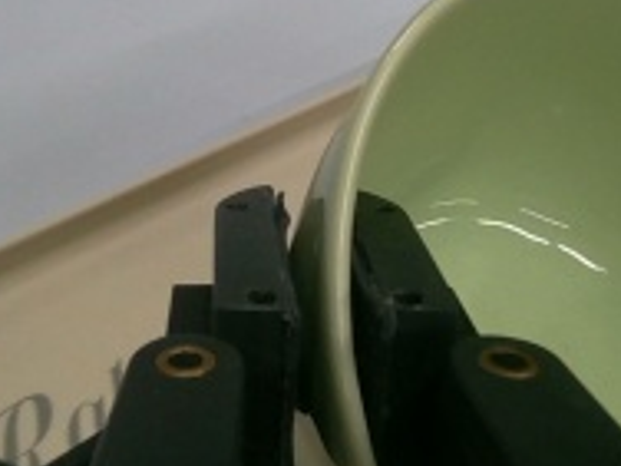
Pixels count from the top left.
depth of point <490, 246> = 6.0 in.
camera depth of point <275, 305> = 3.0 in.
point <569, 411> z distance from camera = 2.5 in.
point <8, 233> depth beyond point <358, 461> = 4.7 in.
3D dist point <569, 411> to point <8, 233> = 6.6 in.
